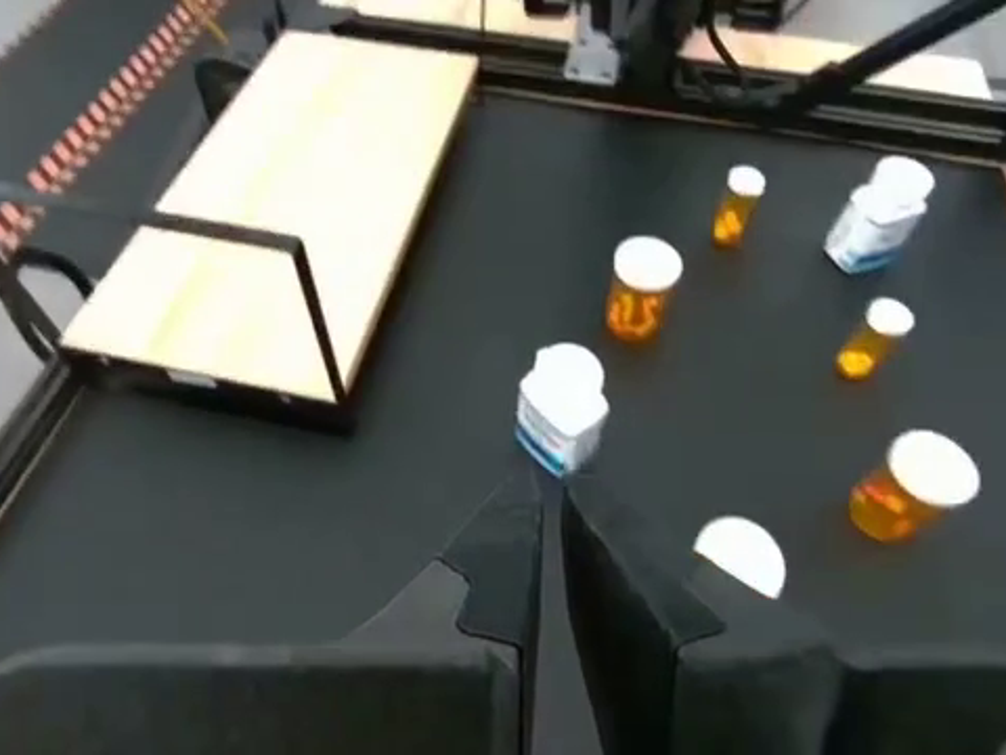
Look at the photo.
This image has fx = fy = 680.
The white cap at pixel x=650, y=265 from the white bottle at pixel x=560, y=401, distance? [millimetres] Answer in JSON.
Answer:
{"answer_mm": 140}
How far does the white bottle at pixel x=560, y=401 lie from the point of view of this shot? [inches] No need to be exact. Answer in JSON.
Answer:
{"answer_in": 15}
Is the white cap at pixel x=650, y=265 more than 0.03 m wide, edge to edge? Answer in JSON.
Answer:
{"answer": true}
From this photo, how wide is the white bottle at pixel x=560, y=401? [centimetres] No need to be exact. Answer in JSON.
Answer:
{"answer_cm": 5}
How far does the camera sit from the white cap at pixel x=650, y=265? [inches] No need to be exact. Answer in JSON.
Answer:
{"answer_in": 18}
